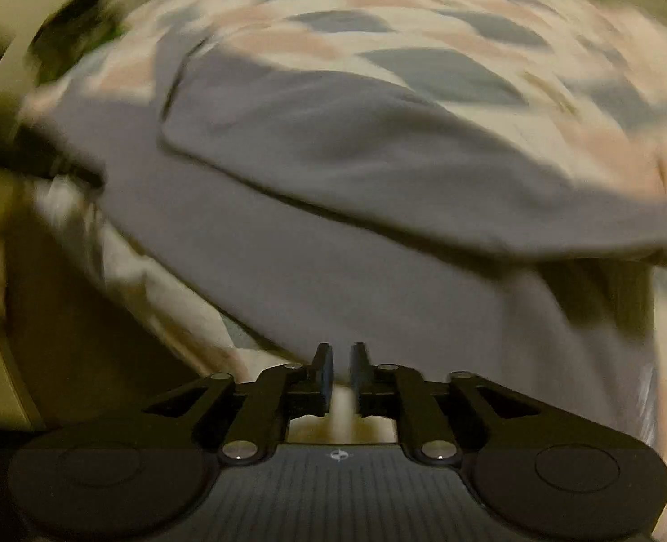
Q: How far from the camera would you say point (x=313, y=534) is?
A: That's 37 mm.
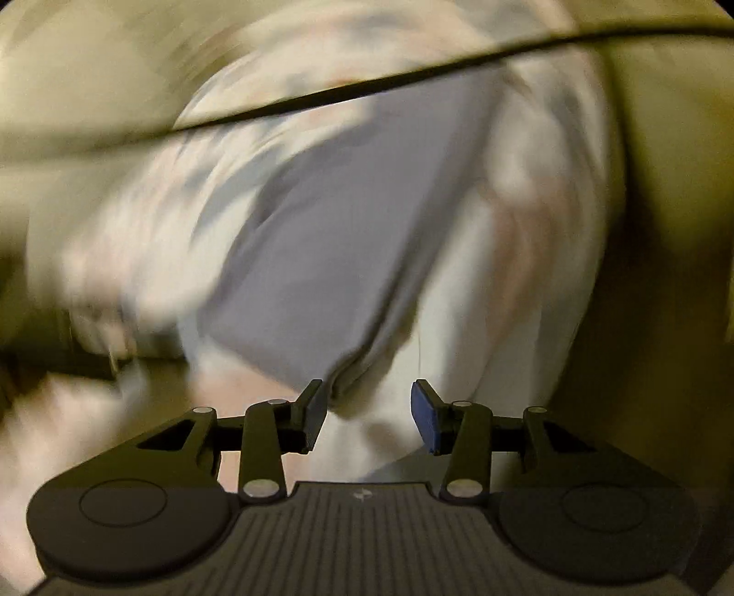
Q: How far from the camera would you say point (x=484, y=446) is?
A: That's 72 mm.
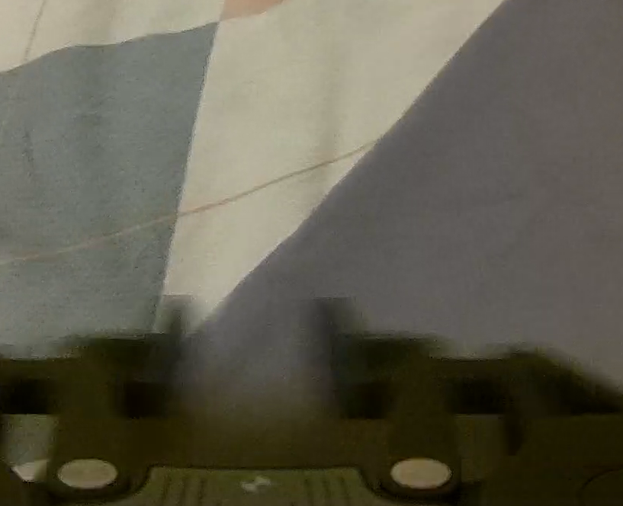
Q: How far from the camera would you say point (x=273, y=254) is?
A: That's 165 mm.
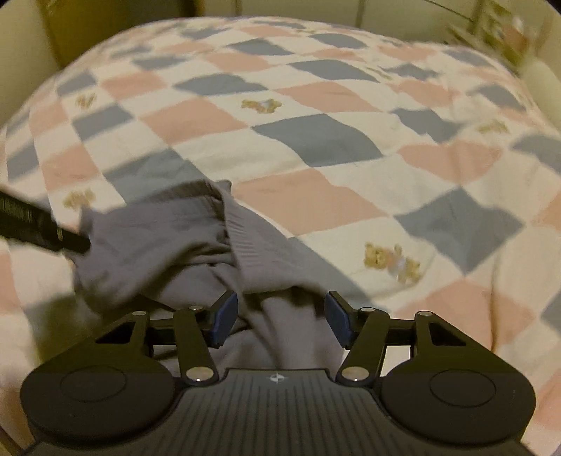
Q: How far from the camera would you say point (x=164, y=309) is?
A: That's 238 mm.
